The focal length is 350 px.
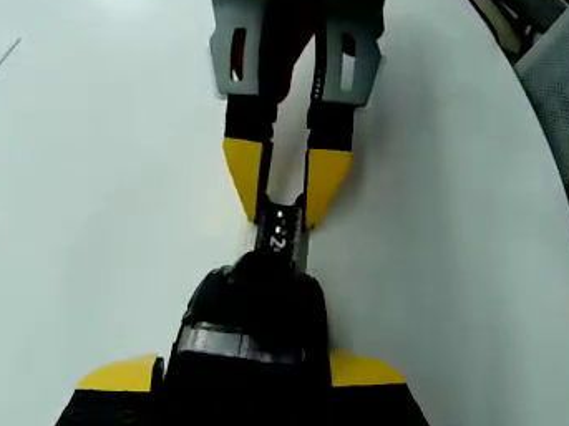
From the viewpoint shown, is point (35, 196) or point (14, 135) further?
point (14, 135)

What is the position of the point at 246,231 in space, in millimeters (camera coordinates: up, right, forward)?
(-10, -21, 194)

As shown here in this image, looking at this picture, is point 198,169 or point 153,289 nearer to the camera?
point 153,289

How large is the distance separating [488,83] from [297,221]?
220 millimetres

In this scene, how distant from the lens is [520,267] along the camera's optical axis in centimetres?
18.1

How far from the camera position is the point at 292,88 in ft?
0.819

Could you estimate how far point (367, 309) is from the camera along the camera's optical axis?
17.3 centimetres

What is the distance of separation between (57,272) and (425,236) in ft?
0.717

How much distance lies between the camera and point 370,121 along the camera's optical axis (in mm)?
233

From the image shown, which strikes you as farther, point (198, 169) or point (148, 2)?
point (148, 2)

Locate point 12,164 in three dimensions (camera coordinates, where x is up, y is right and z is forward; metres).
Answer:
(0.034, -0.215, 0.218)

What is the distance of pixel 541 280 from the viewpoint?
0.175m

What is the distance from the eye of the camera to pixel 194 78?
257 mm

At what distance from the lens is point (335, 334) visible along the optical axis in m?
0.168

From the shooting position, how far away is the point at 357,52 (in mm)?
151

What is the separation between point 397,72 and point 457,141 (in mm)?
79

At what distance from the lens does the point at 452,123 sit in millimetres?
234

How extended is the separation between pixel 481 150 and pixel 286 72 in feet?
0.496

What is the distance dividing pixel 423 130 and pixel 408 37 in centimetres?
12.1

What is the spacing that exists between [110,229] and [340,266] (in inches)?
5.33

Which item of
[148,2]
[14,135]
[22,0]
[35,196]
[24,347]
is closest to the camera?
[24,347]

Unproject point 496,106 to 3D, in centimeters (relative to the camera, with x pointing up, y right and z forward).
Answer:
(8.3, 17.8, 24.4)

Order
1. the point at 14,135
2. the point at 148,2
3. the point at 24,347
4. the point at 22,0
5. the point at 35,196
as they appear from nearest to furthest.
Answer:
1. the point at 24,347
2. the point at 35,196
3. the point at 14,135
4. the point at 148,2
5. the point at 22,0
